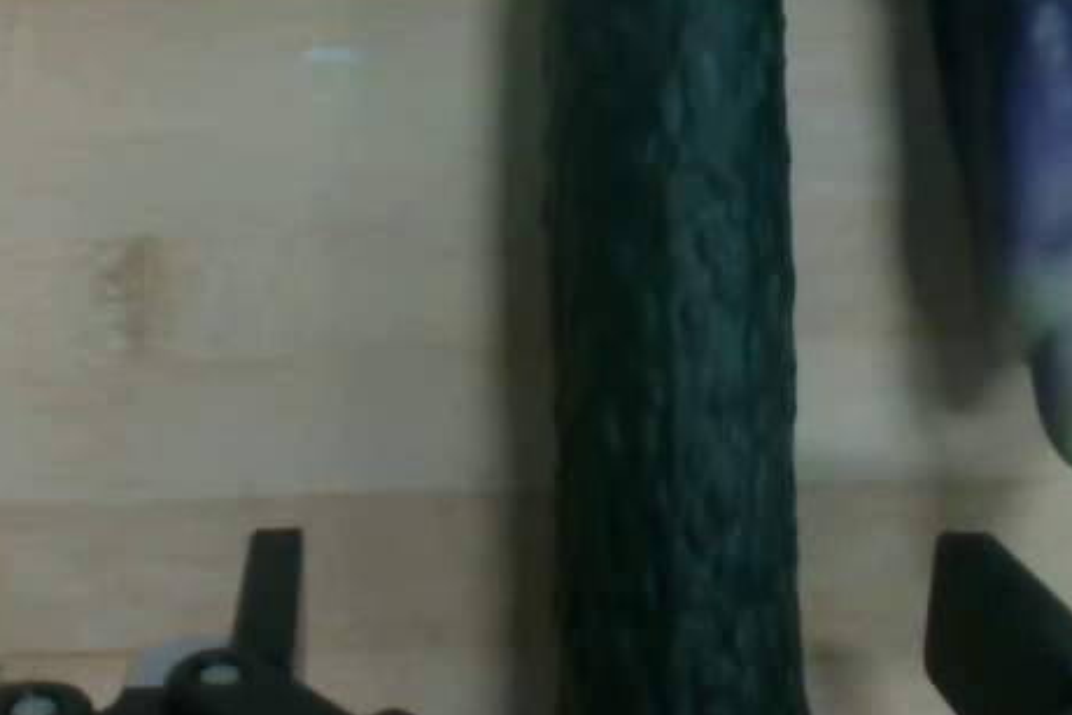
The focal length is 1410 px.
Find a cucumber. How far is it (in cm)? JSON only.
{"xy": [670, 150], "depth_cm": 19.4}
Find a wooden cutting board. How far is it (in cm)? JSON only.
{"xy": [89, 150], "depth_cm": 24.1}
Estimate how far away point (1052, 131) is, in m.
0.203
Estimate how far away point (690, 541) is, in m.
0.181
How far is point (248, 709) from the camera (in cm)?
12.2
